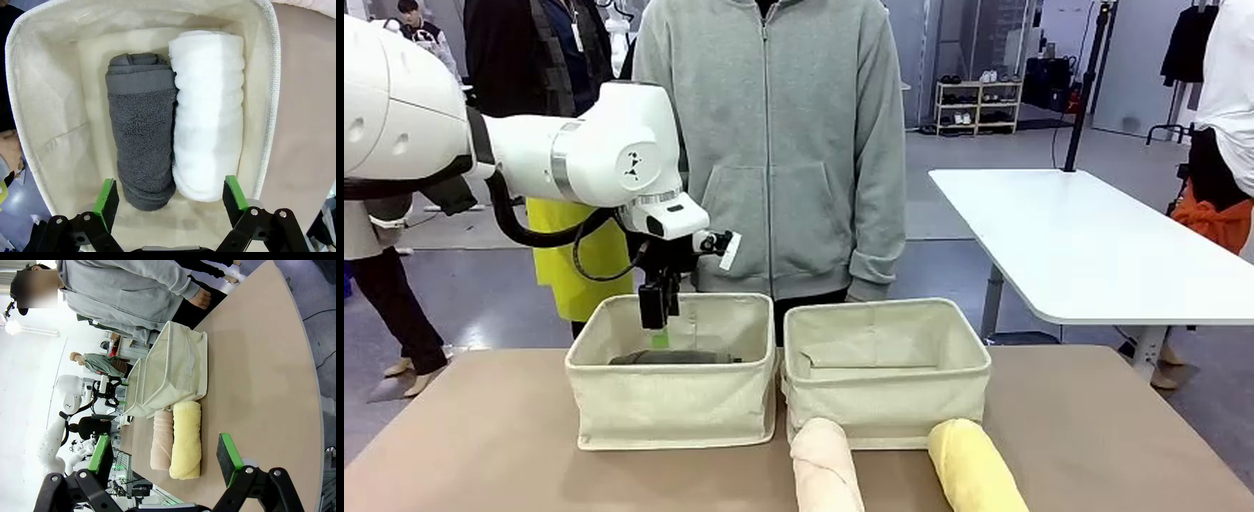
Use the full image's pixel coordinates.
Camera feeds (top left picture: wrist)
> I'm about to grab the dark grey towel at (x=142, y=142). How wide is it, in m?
~0.070 meters
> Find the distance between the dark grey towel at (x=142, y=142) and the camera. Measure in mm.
~203 millimeters
